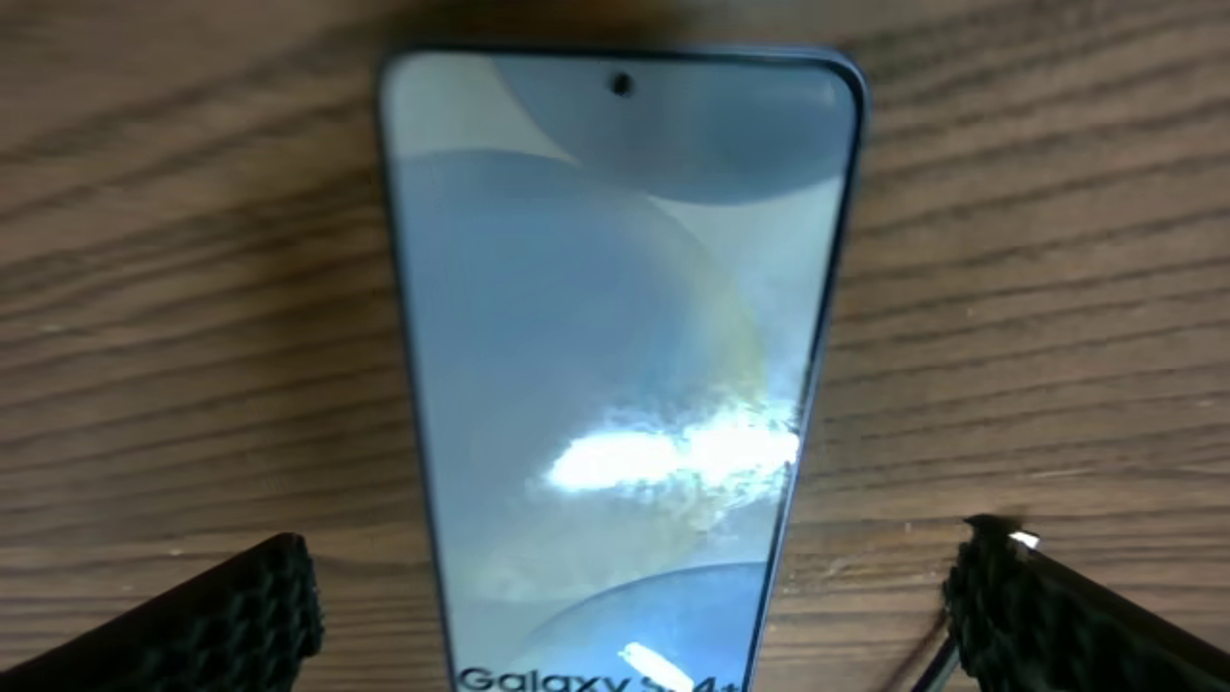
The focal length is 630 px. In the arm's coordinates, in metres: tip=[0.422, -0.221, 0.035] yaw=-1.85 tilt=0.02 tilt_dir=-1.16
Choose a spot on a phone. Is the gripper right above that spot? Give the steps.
Phone: at (621, 183)
Spot straight below the gripper: (609, 452)
Gap right in the picture: about 0.002 m
Gap up in the picture: about 0.052 m
Picture right, in the arm's axes = (cos(yaw), sin(yaw)) = (cos(-1.85), sin(-1.85)) = (-0.276, -0.961)
Picture up, in the arm's axes = (-sin(yaw), cos(yaw)) = (0.961, -0.276)
Move = gap right * picture right + gap up * picture up = 0.002 * (-0.276, -0.961) + 0.052 * (0.961, -0.276) = (0.049, -0.016) m
Target = tip + move = (0.422, -0.221) + (0.049, -0.016) = (0.471, -0.237) m
Distance to move = sqrt(0.049^2 + (-0.016)^2) = 0.052 m
Lined up (within 0.02 m)? 0.052 >= 0.02, so no
